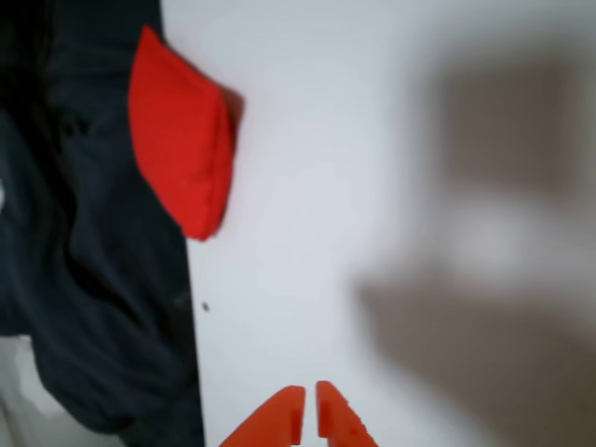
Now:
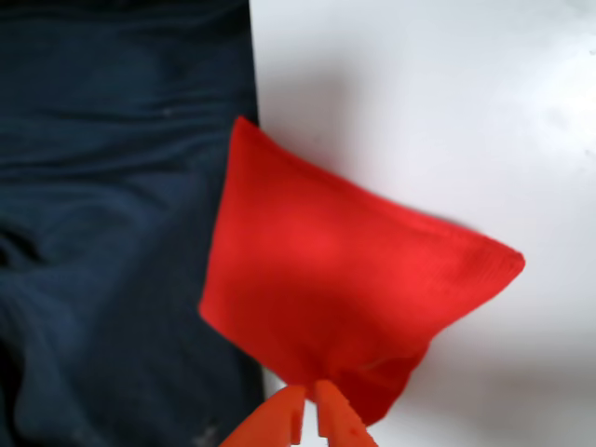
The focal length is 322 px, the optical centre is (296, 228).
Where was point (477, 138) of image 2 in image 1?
[266, 35]
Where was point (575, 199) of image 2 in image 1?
[326, 88]
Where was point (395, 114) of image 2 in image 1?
[223, 19]
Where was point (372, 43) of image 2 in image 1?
out of view
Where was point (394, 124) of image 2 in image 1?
[223, 28]
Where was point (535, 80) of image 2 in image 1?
out of view
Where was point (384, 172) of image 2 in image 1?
[221, 70]
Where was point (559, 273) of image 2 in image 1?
[324, 162]
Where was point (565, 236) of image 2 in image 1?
[324, 125]
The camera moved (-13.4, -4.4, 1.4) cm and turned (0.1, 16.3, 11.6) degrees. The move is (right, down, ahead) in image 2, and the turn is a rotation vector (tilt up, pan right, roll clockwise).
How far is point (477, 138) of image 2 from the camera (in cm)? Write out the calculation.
Match in image 1: (266, 35)
Lens distortion: small
Corrected for the turn = (266, 35) rotated by (-0.1, -16.3, -11.6) degrees = (126, 39)
Shift in x = 126 - 477 = -351 px
Pixels from centre = 126 - 296 = -170 px
Depth = (focal length * move right - pixels from centre * move ahead) / shift = (322 * (-13.4) - (-170) * 1.4) / (-351) = (-4314.8 - (-238)) / (-351) = -4076.8 / (-351) = 11.6 cm
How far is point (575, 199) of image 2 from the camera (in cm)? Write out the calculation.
Match in image 1: (326, 88)
Lens distortion: small
Corrected for the turn = (326, 88) rotated by (-0.1, -16.3, -11.6) degrees = (204, 91)
Shift in x = 204 - 575 = -371 px
Pixels from centre = 204 - 296 = -92 px
Depth = (focal length * move right - pixels from centre * move ahead) / shift = (322 * (-13.4) - (-92) * 1.4) / (-371) = (-4314.8 - (-128.8)) / (-371) = -4186 / (-371) = 11.3 cm
